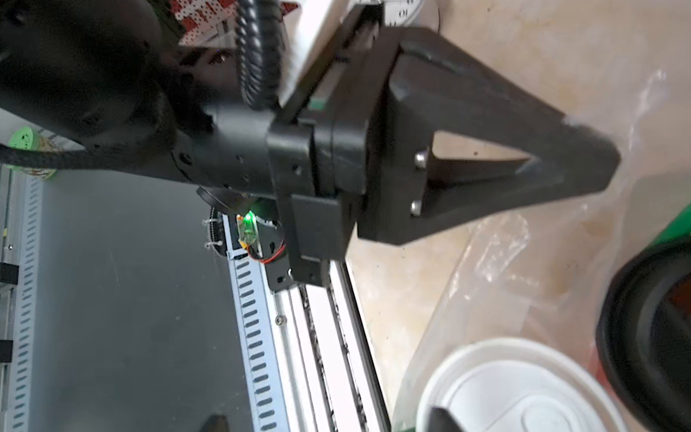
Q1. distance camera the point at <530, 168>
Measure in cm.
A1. Seen from the camera, the point at <530, 168> lies at a depth of 14.7cm.

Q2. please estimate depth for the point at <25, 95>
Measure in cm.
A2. In camera coordinates, the point at <25, 95> has a depth of 10.2cm.

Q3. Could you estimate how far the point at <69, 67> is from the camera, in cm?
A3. The depth of the point at <69, 67> is 10.4cm.

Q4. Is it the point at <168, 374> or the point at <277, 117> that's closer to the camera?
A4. Between the point at <168, 374> and the point at <277, 117>, the lens is nearest to the point at <277, 117>.

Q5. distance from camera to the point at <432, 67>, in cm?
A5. The camera is separated from the point at <432, 67> by 13.0cm.

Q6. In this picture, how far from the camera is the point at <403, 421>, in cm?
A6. The range from the camera to the point at <403, 421> is 35.0cm.

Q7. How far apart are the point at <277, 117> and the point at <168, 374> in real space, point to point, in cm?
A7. Measured in 3D, the distance from the point at <277, 117> to the point at <168, 374> is 42.7cm.

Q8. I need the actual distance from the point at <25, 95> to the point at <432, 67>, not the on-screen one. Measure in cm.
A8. A string stretched from the point at <25, 95> to the point at <432, 67> would measure 12.1cm.

